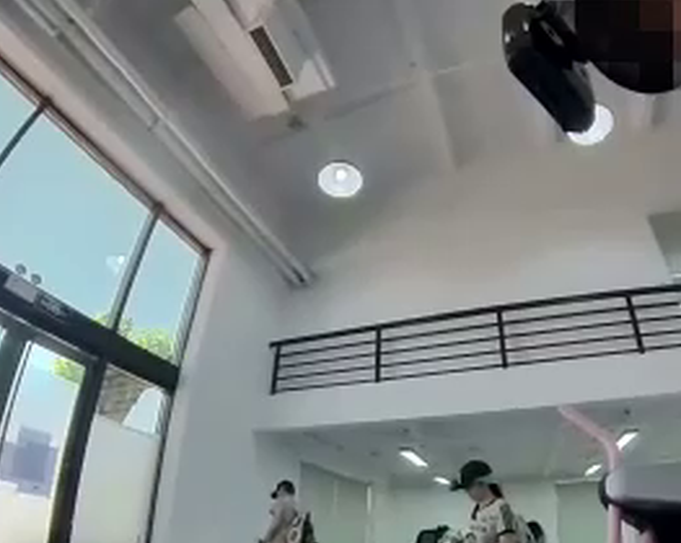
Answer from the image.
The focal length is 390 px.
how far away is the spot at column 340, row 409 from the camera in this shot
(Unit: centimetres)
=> roughly 432.6 cm
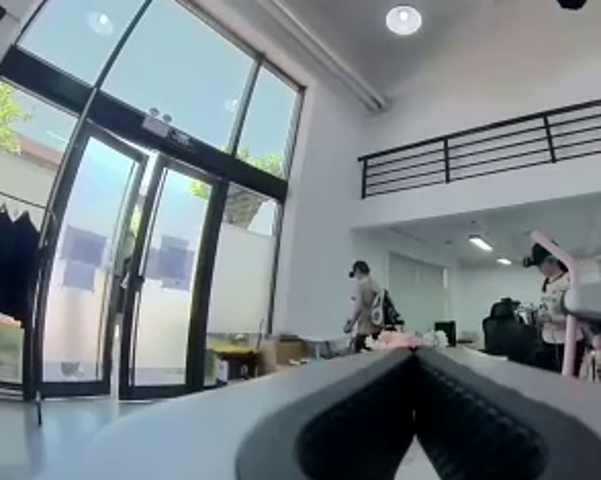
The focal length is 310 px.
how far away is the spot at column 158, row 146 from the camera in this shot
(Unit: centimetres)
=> roughly 316.5 cm
